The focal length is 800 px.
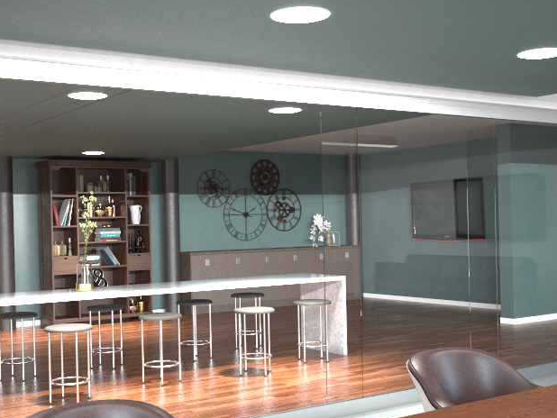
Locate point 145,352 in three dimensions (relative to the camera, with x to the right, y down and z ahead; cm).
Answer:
(-124, 134, 738)

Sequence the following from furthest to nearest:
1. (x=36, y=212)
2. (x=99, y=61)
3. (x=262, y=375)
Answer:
(x=36, y=212)
(x=262, y=375)
(x=99, y=61)

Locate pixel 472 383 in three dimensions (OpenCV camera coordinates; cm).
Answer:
(61, 55, 254)

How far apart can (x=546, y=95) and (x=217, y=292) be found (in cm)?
584

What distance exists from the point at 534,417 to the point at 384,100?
134 inches

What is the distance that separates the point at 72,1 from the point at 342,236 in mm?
2393

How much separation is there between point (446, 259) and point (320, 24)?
2.40 metres

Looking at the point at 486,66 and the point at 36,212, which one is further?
the point at 36,212

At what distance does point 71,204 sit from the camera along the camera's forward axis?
31.2 feet

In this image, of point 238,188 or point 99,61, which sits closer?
point 99,61

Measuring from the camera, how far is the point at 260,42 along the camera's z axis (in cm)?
380

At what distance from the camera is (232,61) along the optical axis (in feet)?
13.9

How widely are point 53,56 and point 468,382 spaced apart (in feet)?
7.89

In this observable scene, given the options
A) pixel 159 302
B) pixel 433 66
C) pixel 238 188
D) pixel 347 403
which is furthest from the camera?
pixel 238 188

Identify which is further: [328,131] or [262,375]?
[262,375]

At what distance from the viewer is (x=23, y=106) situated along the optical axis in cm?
554

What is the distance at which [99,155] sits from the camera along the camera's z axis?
30.9 feet

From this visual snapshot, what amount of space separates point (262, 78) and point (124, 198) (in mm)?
5727

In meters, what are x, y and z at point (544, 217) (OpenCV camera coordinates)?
(1.97, 0.06, 6.01)

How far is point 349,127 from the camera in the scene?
4.93 metres

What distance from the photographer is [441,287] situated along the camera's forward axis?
17.5 feet

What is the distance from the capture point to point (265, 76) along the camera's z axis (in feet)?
14.6

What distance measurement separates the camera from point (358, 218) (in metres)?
4.95
